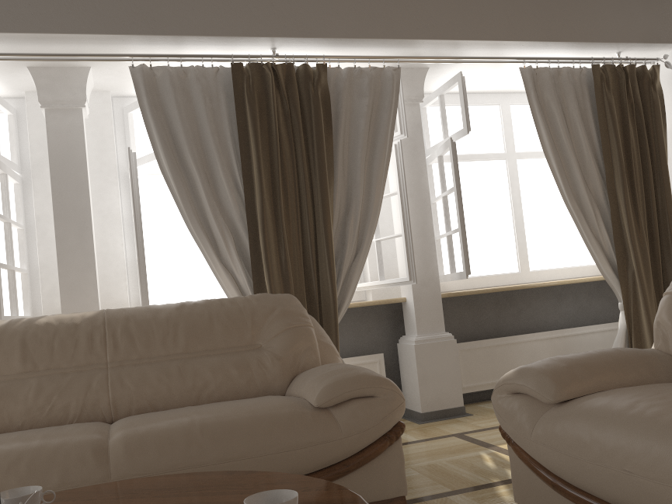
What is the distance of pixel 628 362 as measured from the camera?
2.20m

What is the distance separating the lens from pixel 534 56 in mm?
4569

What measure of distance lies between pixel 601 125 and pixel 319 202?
2.02 metres

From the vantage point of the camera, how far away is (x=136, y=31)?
3599 millimetres

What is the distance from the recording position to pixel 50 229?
167 inches

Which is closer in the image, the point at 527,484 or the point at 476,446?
the point at 527,484

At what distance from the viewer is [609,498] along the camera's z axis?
1783 mm

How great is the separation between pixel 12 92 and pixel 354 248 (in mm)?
2311

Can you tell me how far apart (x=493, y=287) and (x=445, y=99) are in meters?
1.47

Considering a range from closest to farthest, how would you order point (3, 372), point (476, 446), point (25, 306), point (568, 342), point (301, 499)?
1. point (301, 499)
2. point (3, 372)
3. point (476, 446)
4. point (25, 306)
5. point (568, 342)

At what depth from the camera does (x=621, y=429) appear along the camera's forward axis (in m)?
1.74

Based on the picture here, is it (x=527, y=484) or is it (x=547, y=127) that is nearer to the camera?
(x=527, y=484)

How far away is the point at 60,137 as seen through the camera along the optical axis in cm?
395

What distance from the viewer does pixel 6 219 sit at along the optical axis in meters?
3.86

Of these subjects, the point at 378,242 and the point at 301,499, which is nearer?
the point at 301,499

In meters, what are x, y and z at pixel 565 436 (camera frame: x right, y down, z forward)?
(0.65, 0.52, 1.94)

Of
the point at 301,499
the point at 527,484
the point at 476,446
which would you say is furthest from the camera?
the point at 476,446

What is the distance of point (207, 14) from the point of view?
3.72 meters

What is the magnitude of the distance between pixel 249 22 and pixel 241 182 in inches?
34.3

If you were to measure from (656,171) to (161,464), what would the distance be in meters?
3.79

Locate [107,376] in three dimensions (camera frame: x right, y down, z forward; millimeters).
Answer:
(-919, 501, 2783)

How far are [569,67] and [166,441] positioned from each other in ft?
11.8

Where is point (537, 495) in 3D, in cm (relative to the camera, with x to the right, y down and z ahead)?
(64, 78, 218)
